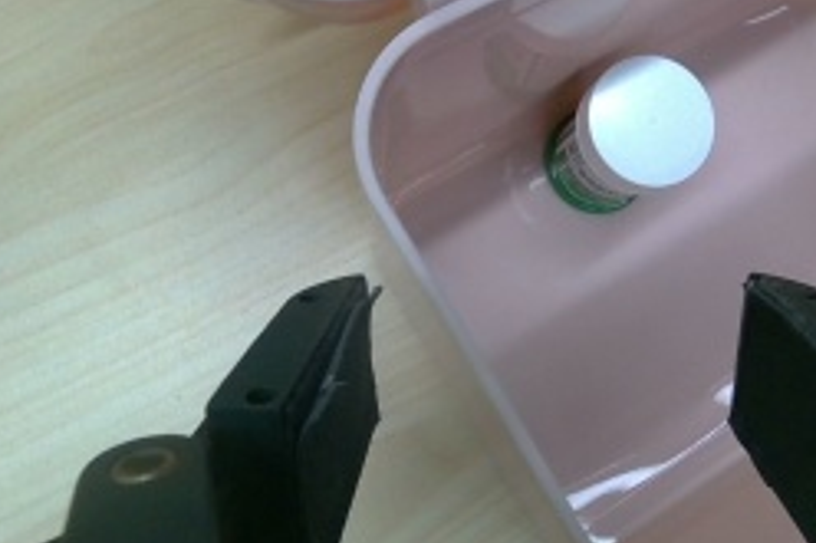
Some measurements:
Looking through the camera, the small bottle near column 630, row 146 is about 8.3 inches away.
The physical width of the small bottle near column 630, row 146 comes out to 1.5 inches.
